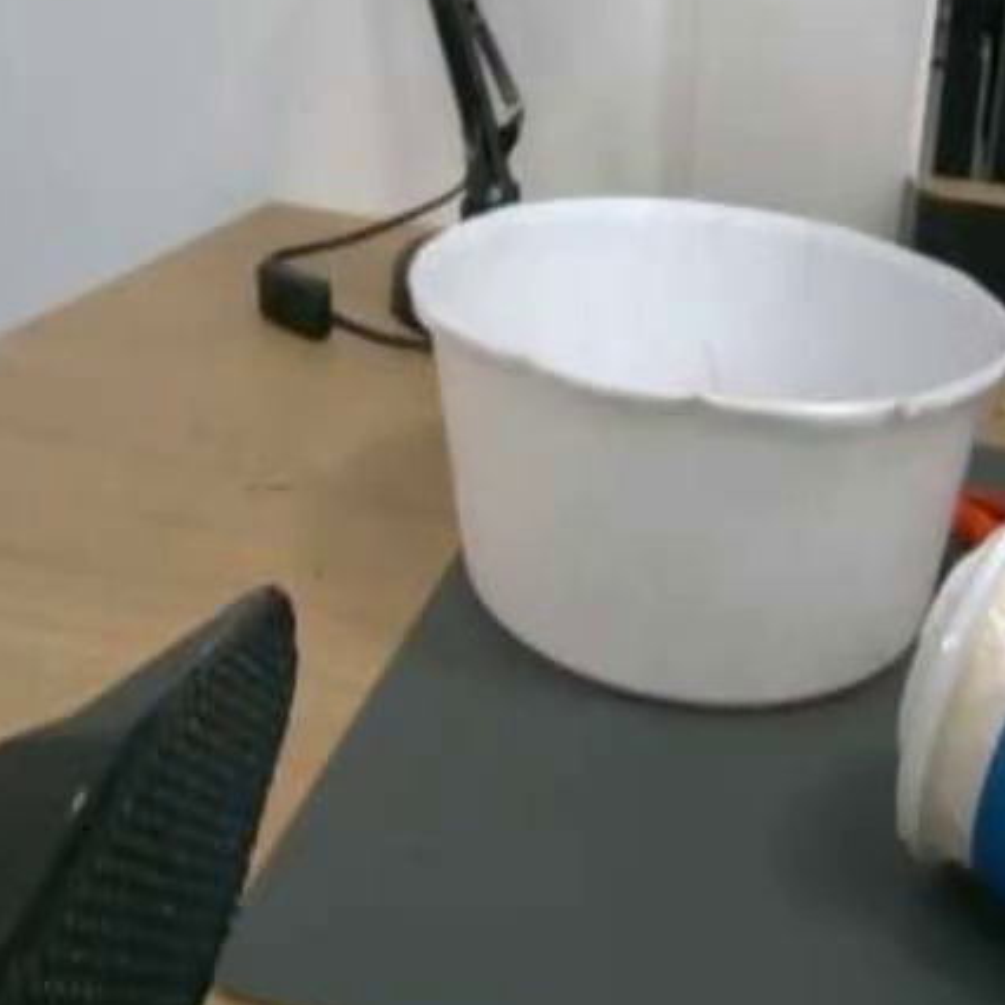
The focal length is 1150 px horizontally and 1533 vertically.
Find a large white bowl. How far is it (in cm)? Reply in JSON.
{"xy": [657, 480], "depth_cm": 35.2}
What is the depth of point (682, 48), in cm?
81.5
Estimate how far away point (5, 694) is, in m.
0.377
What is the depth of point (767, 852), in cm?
33.5
